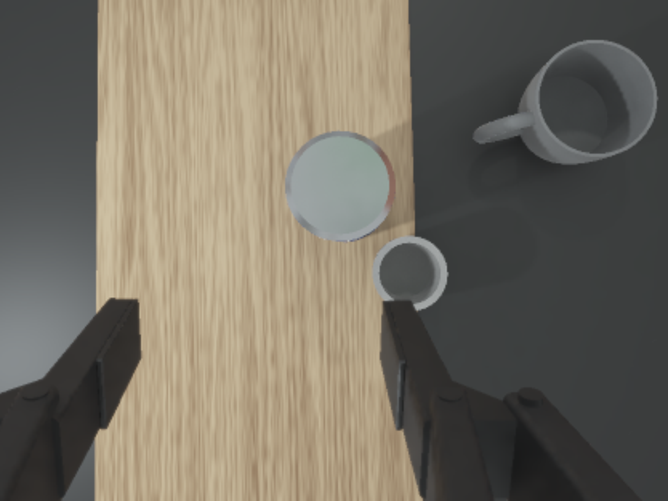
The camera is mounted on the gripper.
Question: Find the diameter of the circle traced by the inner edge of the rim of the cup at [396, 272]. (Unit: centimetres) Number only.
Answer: 4

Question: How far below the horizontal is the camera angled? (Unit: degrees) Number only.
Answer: 88

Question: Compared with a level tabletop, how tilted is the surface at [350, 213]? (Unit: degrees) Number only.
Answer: 0

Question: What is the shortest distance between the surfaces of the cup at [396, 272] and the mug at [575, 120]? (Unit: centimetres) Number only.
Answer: 8

